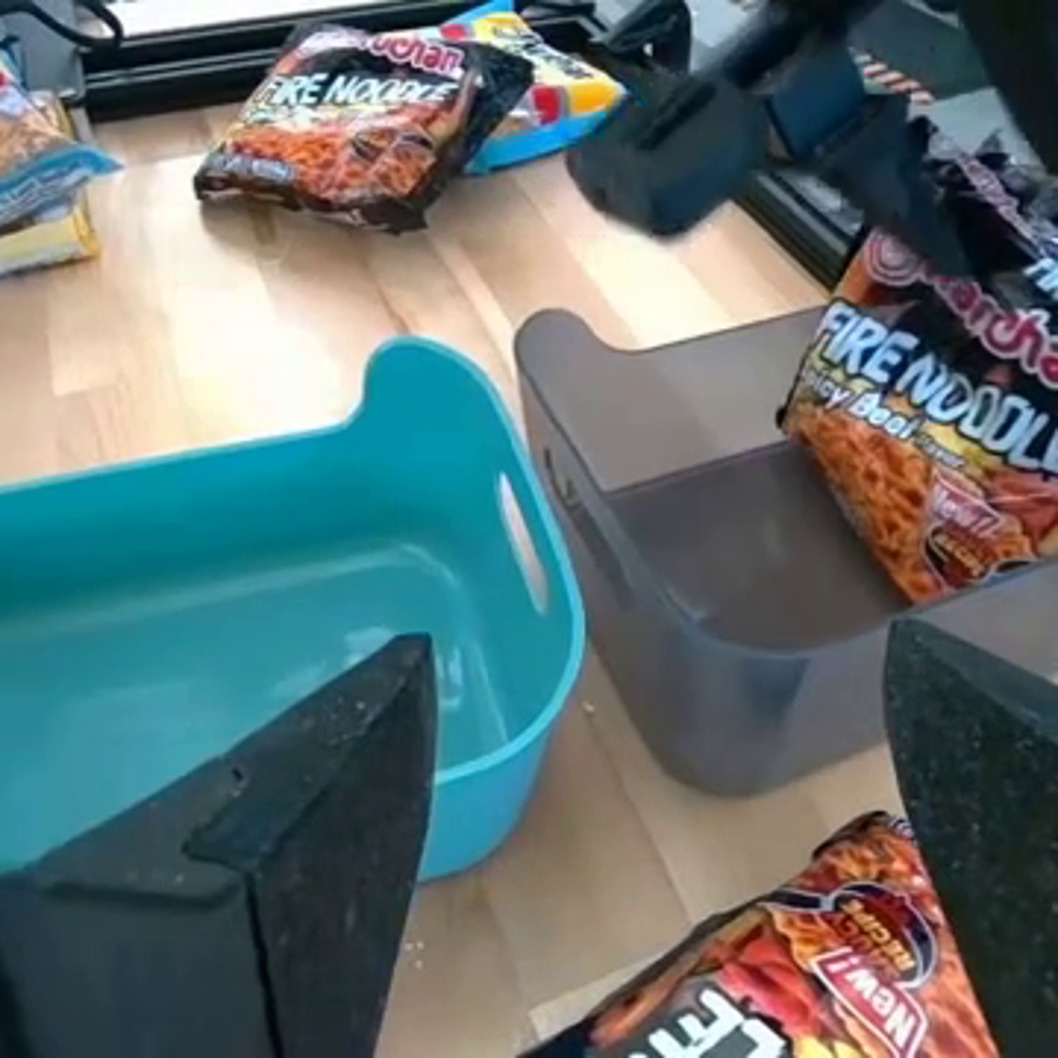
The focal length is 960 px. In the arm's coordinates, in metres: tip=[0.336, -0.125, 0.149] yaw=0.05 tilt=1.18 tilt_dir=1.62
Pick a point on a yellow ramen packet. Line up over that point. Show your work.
Yellow ramen packet: pixel (45, 239)
Where the gripper would land: below the picture
Offset right in the picture ≈ -0.244 m
Offset up in the picture ≈ 0.334 m
Picture right, in the arm's axes = (cos(yaw), sin(yaw)) = (cos(0.05), sin(0.05)) = (0.999, 0.050)
Picture up, in the arm's axes = (-sin(yaw), cos(yaw)) = (-0.050, 0.999)
Move = offset right × picture right + offset up × picture up = -0.244 × (0.999, 0.050) + 0.334 × (-0.050, 0.999) = (-0.260, 0.321) m
New position = tip + move = (0.336, -0.125) + (-0.260, 0.321) = (0.076, 0.196) m
Distance to move = √((-0.260)² + 0.321²) = 0.413 m
Already lined up (within 0.02 m)? 0.413 ≥ 0.02, so no
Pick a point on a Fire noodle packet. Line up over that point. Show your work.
Fire noodle packet: pixel (815, 974)
Where the gripper would land: below the picture
Offset right in the picture ≈ 0.044 m
Offset up in the picture ≈ 0.015 m
Picture right, in the arm's axes = (cos(yaw), sin(yaw)) = (cos(0.05), sin(0.05)) = (0.999, 0.050)
Picture up, in the arm's axes = (-sin(yaw), cos(yaw)) = (-0.050, 0.999)
Move = offset right × picture right + offset up × picture up = 0.044 × (0.999, 0.050) + 0.015 × (-0.050, 0.999) = (0.043, 0.017) m
New position = tip + move = (0.336, -0.125) + (0.043, 0.017) = (0.379, -0.108) m
Distance to move = √(0.043² + 0.017²) = 0.046 m
Already lined up (within 0.02 m)? 0.046 ≥ 0.02, so no
